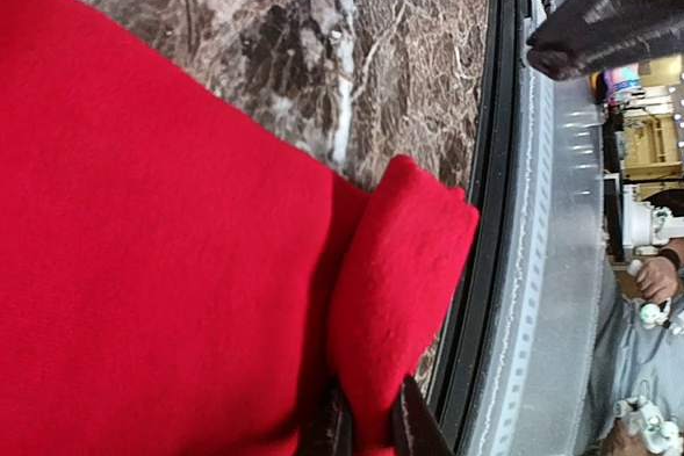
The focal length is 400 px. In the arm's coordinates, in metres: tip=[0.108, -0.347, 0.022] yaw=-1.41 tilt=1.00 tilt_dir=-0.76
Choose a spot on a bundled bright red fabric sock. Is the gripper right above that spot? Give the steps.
Bundled bright red fabric sock: at (194, 272)
Going straight down, the gripper lands at: (334, 377)
Error right in the image: about -0.043 m
Error up in the image: about 0.033 m
Image right, in the arm's axes = (cos(yaw), sin(yaw)) = (cos(-1.41), sin(-1.41)) = (0.160, -0.987)
Image up, in the arm's axes = (-sin(yaw), cos(yaw)) = (0.987, 0.160)
Move = error right * image right + error up * image up = -0.043 * (0.160, -0.987) + 0.033 * (0.987, 0.160) = (0.026, 0.048) m
Goal = tip + move = (0.108, -0.347) + (0.026, 0.048) = (0.134, -0.299) m
Length of the move = sqrt(0.026^2 + 0.048^2) = 0.055 m
Lined up (within 0.02 m)? 0.055 >= 0.02, so no
